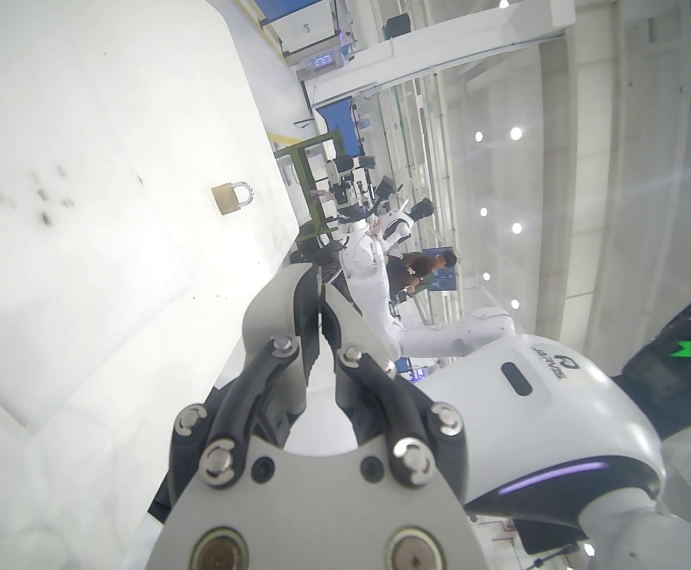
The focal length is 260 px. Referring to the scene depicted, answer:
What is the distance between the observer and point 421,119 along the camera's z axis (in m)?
4.518

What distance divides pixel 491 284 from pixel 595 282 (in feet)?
5.661

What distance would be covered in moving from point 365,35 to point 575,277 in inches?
199.88

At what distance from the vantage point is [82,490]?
0.158m

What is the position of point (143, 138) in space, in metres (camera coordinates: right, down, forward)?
(-0.214, -0.175, 0.288)

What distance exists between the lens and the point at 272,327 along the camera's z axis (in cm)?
10.0

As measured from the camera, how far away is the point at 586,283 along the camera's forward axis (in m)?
3.613

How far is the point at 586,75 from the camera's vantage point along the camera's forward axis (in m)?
2.423

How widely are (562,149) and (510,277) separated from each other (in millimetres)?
2285

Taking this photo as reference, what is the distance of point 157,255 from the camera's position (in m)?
0.277

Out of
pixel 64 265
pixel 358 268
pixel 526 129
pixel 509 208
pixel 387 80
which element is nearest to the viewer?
pixel 64 265

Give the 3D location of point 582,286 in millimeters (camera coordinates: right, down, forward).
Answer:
(3834, -27, 3644)

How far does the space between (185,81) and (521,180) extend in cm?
485.0

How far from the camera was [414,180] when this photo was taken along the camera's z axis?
506.4 centimetres

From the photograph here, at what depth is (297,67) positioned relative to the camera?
181.43 inches

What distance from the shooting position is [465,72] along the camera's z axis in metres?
3.949

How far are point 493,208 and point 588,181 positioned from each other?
1.557 metres

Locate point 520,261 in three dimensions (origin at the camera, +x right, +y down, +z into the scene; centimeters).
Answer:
(338.5, -46.5, 437.6)

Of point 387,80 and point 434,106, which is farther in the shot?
point 434,106

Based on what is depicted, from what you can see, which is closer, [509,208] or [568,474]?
[568,474]

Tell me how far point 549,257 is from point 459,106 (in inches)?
115.02

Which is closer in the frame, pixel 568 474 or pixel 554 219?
pixel 568 474

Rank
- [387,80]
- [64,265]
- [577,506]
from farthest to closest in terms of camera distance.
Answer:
[387,80] → [577,506] → [64,265]
